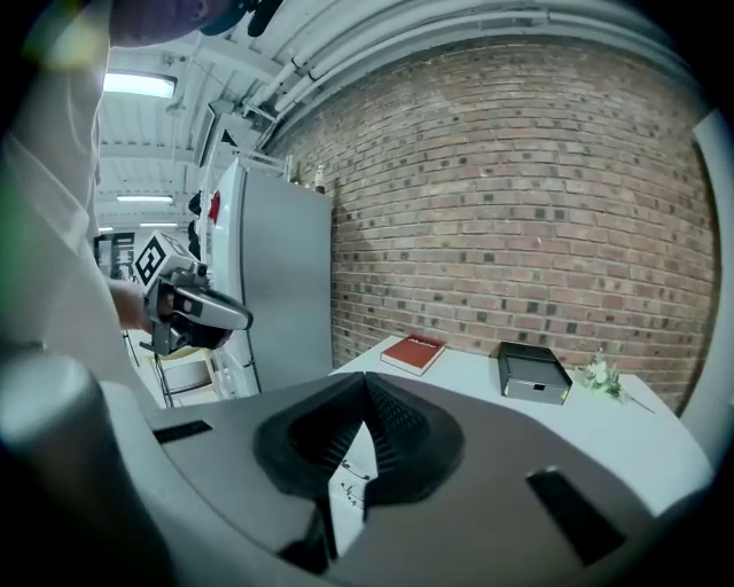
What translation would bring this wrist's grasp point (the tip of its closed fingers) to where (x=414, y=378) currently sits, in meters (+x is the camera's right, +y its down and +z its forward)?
(0.156, 0.234, 0.406)

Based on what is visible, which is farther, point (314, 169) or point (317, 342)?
point (314, 169)

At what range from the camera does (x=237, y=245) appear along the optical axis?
22.40 inches

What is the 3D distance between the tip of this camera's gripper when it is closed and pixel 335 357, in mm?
1156

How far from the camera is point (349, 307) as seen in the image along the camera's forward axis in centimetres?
103.4

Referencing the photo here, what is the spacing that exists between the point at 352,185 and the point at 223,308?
3.256ft

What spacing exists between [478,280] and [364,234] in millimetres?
609

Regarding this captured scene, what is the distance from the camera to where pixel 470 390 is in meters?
0.43

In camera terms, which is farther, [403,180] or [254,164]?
[254,164]

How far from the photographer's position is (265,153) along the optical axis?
1.65m

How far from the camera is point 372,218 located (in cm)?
88.0

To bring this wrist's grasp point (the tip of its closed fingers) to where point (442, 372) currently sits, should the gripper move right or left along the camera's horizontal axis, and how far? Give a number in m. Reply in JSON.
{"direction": "right", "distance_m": 0.264}

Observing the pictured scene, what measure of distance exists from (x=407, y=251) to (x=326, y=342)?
2.314ft

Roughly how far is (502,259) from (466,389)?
482 millimetres

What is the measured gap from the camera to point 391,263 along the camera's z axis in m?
0.84

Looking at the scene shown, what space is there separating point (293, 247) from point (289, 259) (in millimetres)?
63

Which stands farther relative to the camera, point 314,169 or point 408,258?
point 314,169

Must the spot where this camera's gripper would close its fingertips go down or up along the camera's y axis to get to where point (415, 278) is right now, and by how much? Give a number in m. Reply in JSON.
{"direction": "up", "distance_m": 0.107}

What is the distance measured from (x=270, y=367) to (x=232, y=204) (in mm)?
720

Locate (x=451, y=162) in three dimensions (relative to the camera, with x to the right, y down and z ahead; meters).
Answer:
(0.361, -0.554, 0.611)

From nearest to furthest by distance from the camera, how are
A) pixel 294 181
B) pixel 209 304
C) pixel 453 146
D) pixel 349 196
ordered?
1. pixel 209 304
2. pixel 453 146
3. pixel 349 196
4. pixel 294 181

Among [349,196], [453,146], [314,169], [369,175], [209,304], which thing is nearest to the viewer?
[209,304]

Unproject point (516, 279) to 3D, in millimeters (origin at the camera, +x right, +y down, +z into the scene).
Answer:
(557, -40, 534)

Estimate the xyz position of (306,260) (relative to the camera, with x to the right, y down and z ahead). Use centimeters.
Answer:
(-31.4, -14.9, 85.6)

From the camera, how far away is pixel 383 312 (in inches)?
35.25

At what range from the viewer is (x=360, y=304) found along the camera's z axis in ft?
3.22

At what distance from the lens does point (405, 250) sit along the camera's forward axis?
0.79 m
